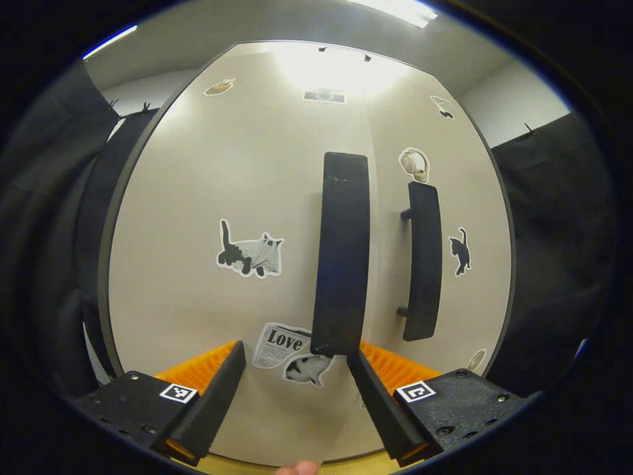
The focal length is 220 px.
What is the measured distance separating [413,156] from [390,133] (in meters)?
0.040

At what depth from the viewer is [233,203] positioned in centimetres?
16.3

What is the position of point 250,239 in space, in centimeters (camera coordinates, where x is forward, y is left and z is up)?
(15.7, 5.1, -0.2)

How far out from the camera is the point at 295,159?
0.589ft

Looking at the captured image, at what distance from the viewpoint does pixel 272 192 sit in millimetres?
169

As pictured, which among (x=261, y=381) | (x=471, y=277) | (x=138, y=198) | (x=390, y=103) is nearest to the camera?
(x=261, y=381)

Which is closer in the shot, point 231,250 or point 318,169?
point 231,250

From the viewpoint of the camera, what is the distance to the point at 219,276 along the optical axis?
14.7 centimetres

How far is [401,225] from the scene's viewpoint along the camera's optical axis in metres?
0.178

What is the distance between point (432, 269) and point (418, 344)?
0.085 m

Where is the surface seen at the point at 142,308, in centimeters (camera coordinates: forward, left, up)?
(12.9, 15.2, -7.2)

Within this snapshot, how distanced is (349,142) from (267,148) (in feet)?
0.270

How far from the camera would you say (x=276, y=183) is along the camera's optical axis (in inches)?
6.75

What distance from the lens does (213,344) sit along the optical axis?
132 millimetres

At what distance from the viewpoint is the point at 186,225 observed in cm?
15.3

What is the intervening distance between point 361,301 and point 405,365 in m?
0.054

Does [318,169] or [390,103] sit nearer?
[318,169]

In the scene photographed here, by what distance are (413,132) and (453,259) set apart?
0.175m

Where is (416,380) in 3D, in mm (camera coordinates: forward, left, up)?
(73, -53, -80)

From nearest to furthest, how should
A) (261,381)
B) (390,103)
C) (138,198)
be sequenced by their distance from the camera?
(261,381) → (138,198) → (390,103)

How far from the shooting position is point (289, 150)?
182 millimetres

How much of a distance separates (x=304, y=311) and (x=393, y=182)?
153 millimetres
